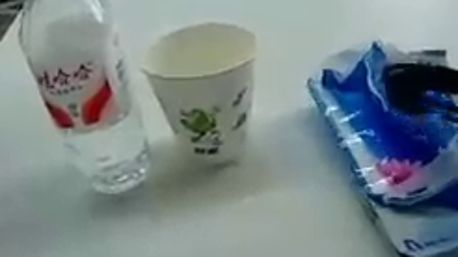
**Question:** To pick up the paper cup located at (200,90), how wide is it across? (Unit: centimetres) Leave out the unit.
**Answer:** 6.3

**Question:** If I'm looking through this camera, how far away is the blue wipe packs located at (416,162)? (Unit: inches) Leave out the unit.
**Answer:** 9.6

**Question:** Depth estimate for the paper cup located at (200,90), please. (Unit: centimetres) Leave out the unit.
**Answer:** 22.5

